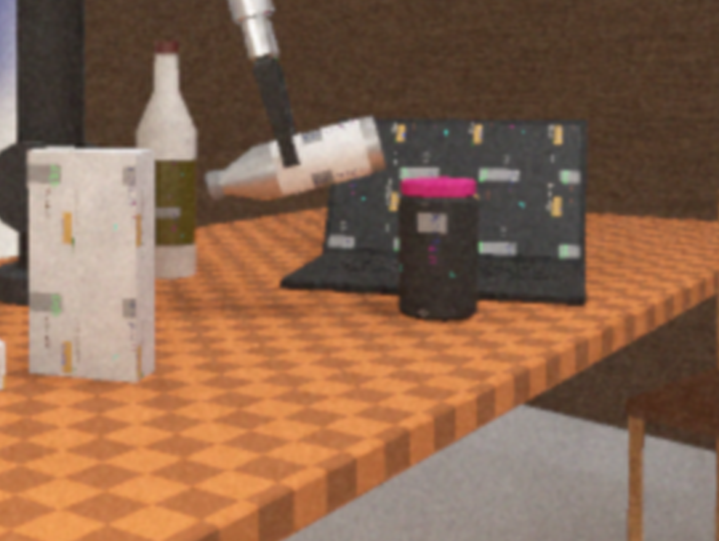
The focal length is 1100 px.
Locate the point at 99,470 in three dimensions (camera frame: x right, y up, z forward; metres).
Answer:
(-0.162, -0.124, 0.692)

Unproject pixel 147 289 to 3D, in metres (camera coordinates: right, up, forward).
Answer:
(-0.175, -0.016, 0.907)

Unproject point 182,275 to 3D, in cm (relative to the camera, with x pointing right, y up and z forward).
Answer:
(-22.6, -0.7, 140.2)

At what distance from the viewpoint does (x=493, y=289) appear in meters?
1.295

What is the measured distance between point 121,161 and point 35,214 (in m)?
0.090

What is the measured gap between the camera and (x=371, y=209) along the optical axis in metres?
1.566

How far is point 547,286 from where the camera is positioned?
1.321 meters

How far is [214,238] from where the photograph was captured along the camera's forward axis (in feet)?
5.836

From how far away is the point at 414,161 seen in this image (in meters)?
1.583

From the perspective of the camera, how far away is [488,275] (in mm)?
1381

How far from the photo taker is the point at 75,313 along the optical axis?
35.31 inches

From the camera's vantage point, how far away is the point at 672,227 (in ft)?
6.624

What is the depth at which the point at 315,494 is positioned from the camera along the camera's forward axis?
700 mm
